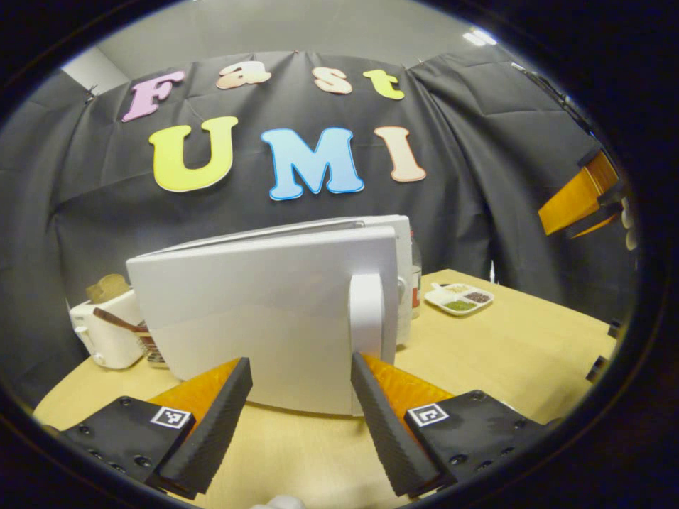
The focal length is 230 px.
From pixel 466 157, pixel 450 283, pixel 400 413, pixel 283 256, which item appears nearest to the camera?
pixel 400 413

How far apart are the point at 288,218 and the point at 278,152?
11.40 inches

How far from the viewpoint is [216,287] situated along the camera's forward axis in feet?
0.588

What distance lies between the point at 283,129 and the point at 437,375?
37.92 inches

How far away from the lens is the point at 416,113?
935mm

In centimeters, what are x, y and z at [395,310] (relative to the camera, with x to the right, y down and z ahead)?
(4.4, 4.8, 16.7)

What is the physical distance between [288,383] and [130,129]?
112.2cm

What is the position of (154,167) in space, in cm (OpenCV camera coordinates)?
(-63.9, -36.6, 55.2)

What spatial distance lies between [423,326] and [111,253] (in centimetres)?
99.2

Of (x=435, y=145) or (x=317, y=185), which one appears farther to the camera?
(x=435, y=145)

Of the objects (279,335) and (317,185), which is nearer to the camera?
(279,335)

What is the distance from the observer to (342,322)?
0.172 metres

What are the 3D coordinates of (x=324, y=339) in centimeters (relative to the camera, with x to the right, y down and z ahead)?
(-1.0, 8.1, 17.8)

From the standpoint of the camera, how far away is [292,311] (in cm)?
17.5

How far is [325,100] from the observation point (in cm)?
79.7

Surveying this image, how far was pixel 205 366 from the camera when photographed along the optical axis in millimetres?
218

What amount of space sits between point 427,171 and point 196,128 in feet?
3.261

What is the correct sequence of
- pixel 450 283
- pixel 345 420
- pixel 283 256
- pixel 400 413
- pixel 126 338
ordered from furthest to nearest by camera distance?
1. pixel 450 283
2. pixel 126 338
3. pixel 345 420
4. pixel 283 256
5. pixel 400 413

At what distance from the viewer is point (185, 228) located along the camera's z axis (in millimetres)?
615

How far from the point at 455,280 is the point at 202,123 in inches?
45.44

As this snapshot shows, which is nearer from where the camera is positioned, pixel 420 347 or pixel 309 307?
pixel 309 307

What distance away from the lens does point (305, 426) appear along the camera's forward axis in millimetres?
221

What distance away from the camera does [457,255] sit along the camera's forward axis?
0.954m
